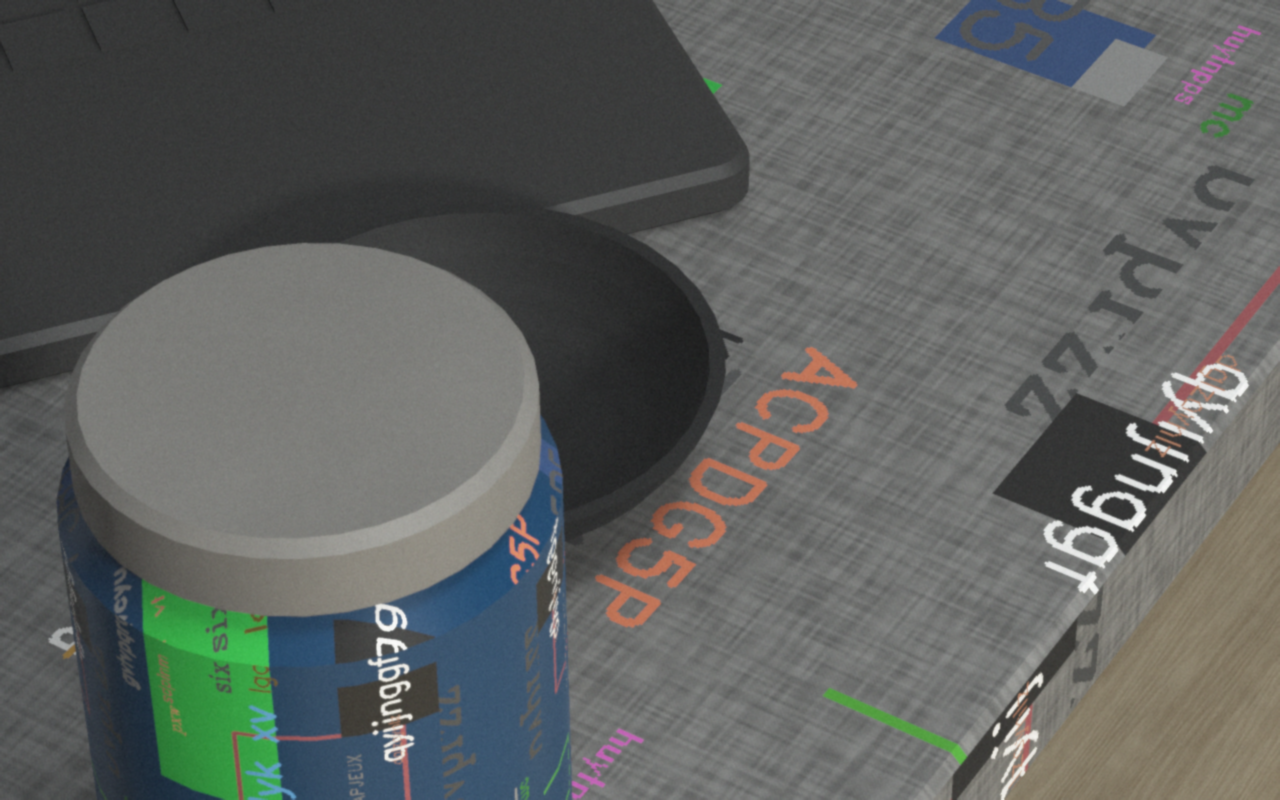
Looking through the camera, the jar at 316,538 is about 22.1 inches away.
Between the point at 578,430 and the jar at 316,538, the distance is 8.8 inches.
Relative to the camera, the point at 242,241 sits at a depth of 31.9 inches.
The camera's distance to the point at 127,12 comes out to 34.2 inches.
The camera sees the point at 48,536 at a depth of 30.1 inches.
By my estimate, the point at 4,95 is 33.4 inches from the camera.
